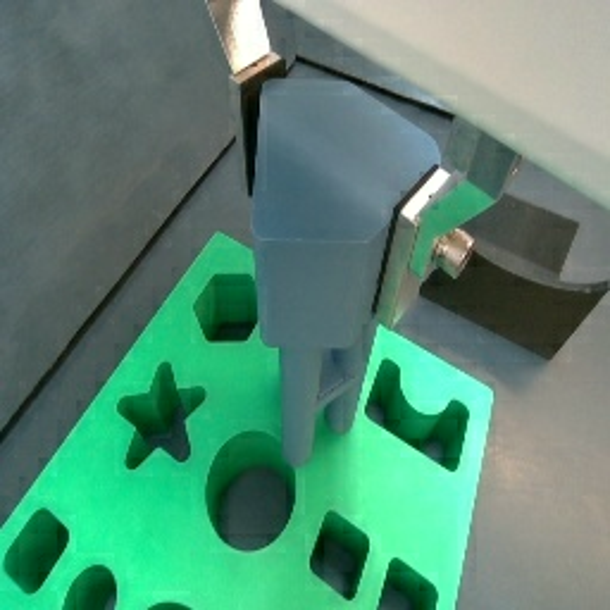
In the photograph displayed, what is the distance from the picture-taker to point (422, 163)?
13.1cm

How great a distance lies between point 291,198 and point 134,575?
17.2 centimetres

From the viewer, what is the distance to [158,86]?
37.9 cm

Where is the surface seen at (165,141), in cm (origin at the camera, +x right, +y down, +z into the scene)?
(-13.7, -12.9, 38.5)

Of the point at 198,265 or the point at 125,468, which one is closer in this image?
the point at 125,468

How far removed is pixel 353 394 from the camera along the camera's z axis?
20.8 cm

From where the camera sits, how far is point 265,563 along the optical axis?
7.80 inches

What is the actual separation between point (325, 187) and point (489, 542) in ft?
0.755

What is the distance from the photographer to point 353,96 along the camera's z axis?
0.504ft

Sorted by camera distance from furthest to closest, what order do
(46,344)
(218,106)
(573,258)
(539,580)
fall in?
(218,106), (573,258), (46,344), (539,580)

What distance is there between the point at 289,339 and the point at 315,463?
105 mm

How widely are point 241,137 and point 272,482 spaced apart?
0.178 m

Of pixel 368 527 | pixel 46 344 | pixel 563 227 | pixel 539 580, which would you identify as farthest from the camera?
pixel 563 227

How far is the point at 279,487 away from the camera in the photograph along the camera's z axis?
0.258 metres

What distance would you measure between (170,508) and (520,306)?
0.283 m

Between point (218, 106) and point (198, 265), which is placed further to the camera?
point (218, 106)

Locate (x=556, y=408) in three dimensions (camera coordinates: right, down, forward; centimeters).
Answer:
(20.8, 6.1, 29.7)

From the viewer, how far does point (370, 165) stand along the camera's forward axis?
0.131m

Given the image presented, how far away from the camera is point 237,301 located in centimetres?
30.8

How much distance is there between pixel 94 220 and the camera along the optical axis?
327 mm

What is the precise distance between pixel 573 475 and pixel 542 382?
0.058 m

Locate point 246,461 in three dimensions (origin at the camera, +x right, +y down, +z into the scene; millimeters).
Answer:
(-35, 79, 255)

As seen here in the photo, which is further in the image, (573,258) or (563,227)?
(573,258)
